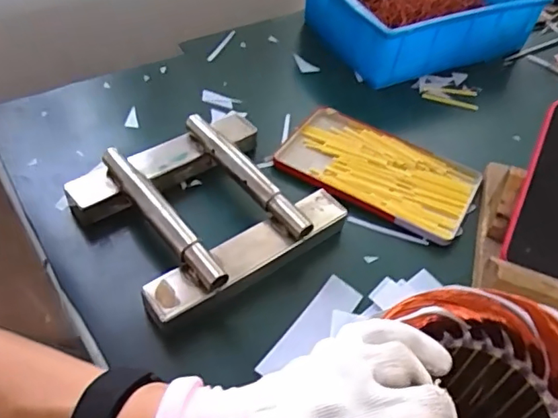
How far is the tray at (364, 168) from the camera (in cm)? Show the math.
Edge pixels: (292, 134), (467, 212)
Actual span ≈ 20.4 cm
Apparent span = √((467 − 292)² + (212 − 134)²) = 192 px
Focal length ≈ 530 px
Distance = focal length × actual span ÷ apparent span = 530 × 20.4 ÷ 192 = 56.3 cm
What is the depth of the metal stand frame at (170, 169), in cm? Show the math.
Edge pixels: (152, 321), (342, 204)
Actual span ≈ 20.7 cm
Apparent span = √((342 − 152)² + (321 − 204)²) = 223 px
Distance = focal length × actual span ÷ apparent span = 530 × 20.7 ÷ 223 = 49.2 cm
